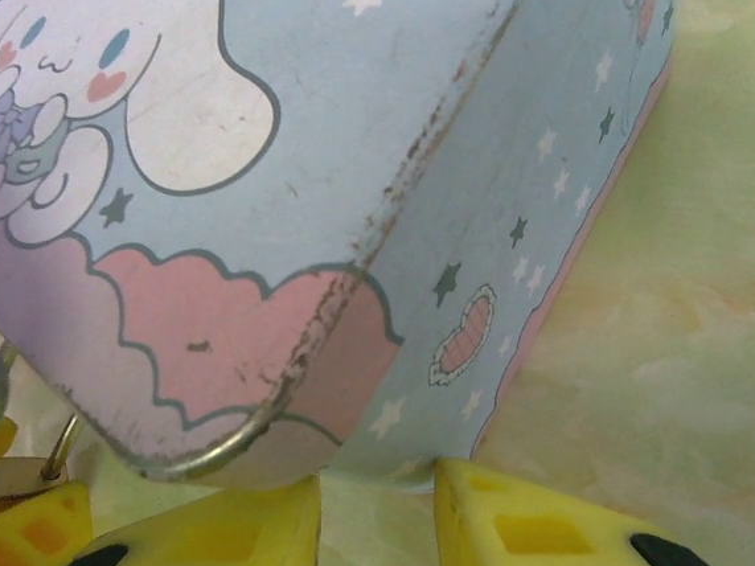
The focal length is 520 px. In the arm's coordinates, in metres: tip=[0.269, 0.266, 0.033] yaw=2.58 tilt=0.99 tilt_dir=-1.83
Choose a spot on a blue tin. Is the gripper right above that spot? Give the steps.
Blue tin: at (273, 164)
Going straight down, the gripper lands at: (377, 485)
Gap right in the image ≈ 0.013 m (measured in the arm's xy plane; from this camera angle, the point appears left of the landing spot)
Gap up in the image ≈ 0.028 m
Image right, in the arm's axes = (cos(yaw), sin(yaw)) = (cos(2.58), sin(2.58)) = (-0.846, 0.533)
Image up, in the arm's axes = (-sin(yaw), cos(yaw)) = (-0.533, -0.846)
Move = gap right · image right + gap up · image up = 0.013 · (-0.846, 0.533) + 0.028 · (-0.533, -0.846) = (-0.026, -0.017) m
Target = tip + move = (0.269, 0.266) + (-0.026, -0.017) = (0.243, 0.249) m
Distance to move = √((-0.026)² + (-0.017)²) = 0.031 m
Lined up (within 0.02 m)? 0.031 ≥ 0.02, so no
